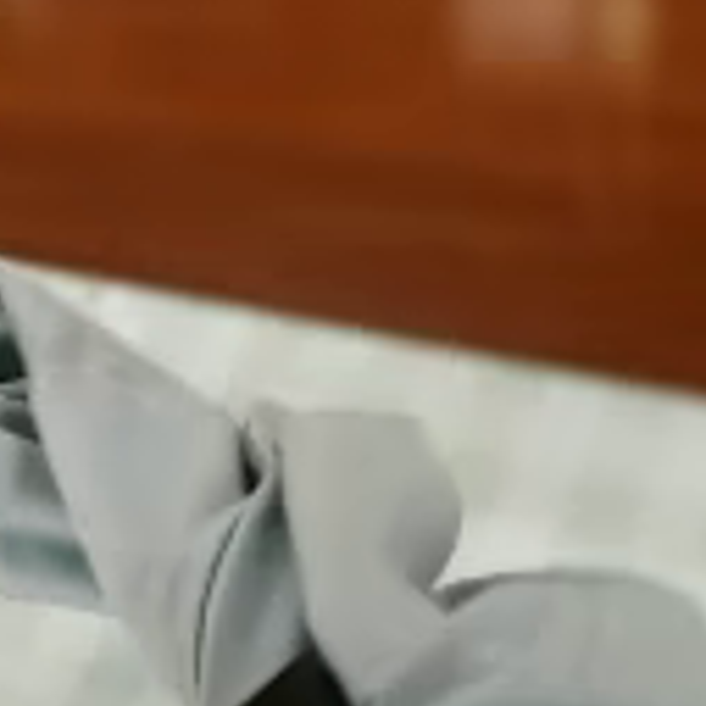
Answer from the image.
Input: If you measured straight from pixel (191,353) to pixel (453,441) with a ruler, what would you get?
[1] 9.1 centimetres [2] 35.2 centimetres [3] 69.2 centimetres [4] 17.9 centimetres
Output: [4]
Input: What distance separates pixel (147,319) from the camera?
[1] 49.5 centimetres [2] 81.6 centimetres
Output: [2]
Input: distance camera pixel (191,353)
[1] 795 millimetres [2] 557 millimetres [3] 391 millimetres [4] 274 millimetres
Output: [1]
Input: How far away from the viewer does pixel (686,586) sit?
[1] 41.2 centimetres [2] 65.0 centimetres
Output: [2]
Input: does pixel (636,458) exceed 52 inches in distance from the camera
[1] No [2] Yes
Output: [1]
